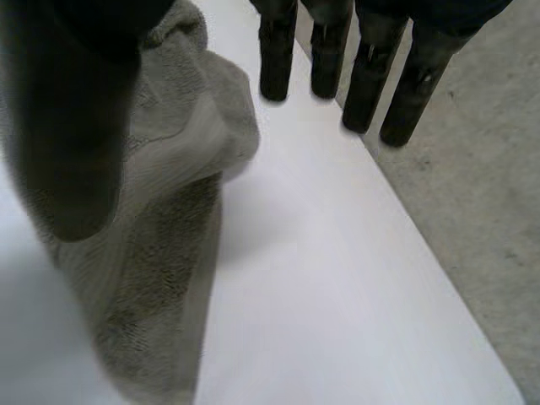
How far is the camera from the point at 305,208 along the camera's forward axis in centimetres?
41.2

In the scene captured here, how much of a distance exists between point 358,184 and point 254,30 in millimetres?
313

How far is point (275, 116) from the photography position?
0.465 meters

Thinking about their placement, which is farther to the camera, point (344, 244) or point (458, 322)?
point (458, 322)

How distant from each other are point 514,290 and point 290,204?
0.433 meters

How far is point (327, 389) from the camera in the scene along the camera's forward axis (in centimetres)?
29.2

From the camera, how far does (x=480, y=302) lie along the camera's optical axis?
577 millimetres

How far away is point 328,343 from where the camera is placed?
31.8 cm

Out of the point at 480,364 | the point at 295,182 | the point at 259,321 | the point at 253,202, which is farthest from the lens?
the point at 480,364

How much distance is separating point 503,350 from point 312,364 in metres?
0.475

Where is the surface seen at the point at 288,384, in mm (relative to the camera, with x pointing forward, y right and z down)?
(270, 18, 151)

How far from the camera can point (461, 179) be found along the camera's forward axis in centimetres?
55.9

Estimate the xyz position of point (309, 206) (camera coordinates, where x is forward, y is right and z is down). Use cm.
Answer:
(41.9, 5.3, 0.8)

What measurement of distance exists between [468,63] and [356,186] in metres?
0.263

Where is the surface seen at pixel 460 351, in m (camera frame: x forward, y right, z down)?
(0.492, 0.289, 0.227)

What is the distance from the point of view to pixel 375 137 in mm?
630

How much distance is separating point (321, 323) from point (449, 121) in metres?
0.422

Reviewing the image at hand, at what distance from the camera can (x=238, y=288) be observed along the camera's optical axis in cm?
29.0

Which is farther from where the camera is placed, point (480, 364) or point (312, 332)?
point (480, 364)

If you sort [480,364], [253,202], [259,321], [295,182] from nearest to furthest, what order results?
1. [259,321]
2. [253,202]
3. [295,182]
4. [480,364]

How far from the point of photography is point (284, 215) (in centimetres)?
37.8

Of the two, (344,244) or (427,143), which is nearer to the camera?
(344,244)

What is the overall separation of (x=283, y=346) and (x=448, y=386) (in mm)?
281
